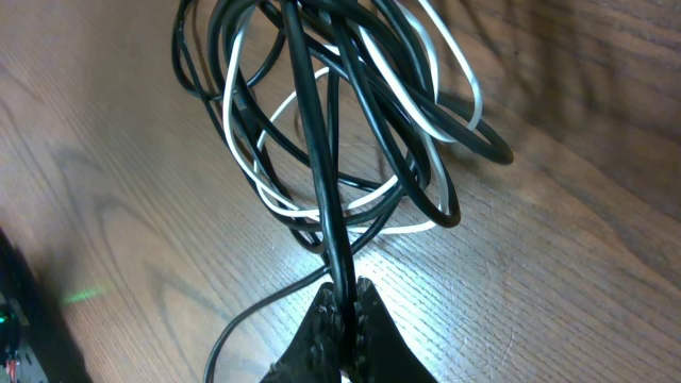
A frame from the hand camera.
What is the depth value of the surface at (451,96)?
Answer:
About 18 centimeters
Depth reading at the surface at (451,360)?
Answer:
About 18 centimeters
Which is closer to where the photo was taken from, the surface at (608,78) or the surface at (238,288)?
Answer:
The surface at (608,78)
